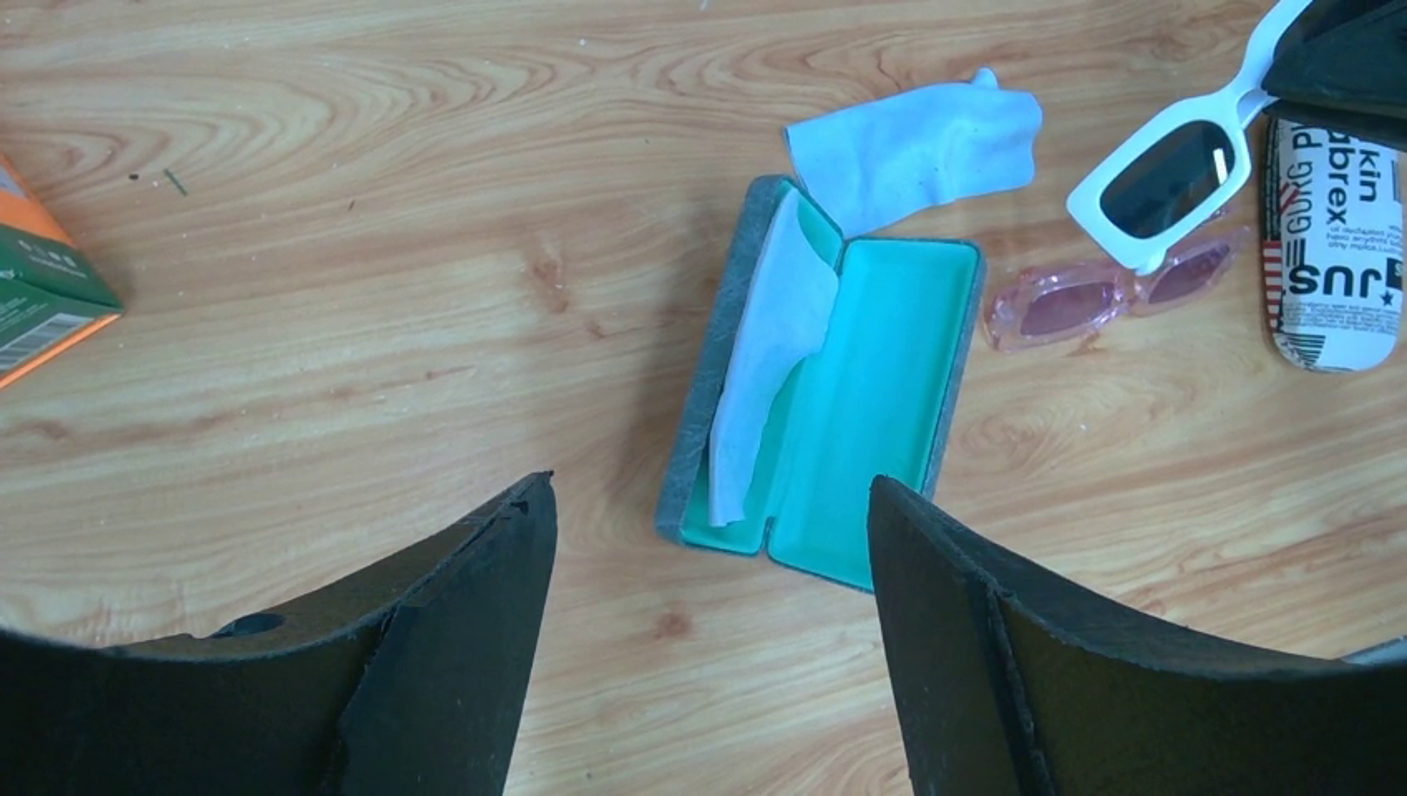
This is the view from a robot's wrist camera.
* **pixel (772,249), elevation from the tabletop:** 6.1 cm
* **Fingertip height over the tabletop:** 18.9 cm
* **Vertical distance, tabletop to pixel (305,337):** 0.0 cm
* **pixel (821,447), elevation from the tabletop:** 1.9 cm
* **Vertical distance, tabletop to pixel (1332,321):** 3.3 cm
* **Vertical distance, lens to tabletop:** 33.7 cm
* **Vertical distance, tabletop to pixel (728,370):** 5.8 cm
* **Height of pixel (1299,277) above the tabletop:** 2.7 cm
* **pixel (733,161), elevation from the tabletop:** 0.0 cm
